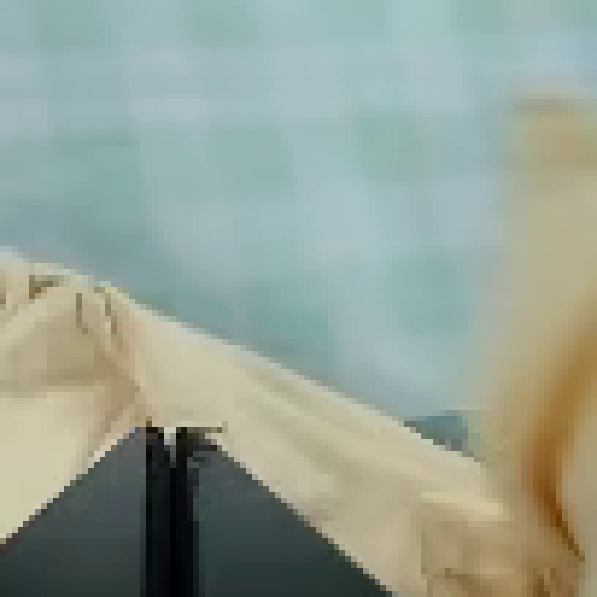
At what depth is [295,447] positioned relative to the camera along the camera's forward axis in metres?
0.63

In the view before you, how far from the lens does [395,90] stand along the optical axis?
0.70m

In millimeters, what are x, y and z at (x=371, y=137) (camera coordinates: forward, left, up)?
(692, -36, 79)

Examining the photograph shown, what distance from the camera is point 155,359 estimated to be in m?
0.61

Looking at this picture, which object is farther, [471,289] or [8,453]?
[471,289]

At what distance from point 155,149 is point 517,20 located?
231mm

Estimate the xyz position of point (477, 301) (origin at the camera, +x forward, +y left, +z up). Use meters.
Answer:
(0.699, -0.087, -0.001)

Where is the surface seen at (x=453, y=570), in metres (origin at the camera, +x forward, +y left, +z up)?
(0.634, -0.068, -0.121)

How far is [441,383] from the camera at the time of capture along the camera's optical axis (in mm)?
678

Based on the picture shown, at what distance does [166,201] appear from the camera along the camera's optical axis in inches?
24.80

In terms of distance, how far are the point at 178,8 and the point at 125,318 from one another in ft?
0.51

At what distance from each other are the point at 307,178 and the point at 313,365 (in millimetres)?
90

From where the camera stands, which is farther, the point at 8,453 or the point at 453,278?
the point at 453,278

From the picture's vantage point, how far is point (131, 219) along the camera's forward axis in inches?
24.41

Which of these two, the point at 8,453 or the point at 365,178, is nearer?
the point at 8,453

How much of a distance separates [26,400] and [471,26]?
0.32 metres

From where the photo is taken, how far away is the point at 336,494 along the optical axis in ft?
2.06

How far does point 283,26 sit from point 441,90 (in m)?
0.09

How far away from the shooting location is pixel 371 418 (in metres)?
0.66

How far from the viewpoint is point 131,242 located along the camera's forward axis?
61.8 centimetres

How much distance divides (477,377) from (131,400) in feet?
0.59
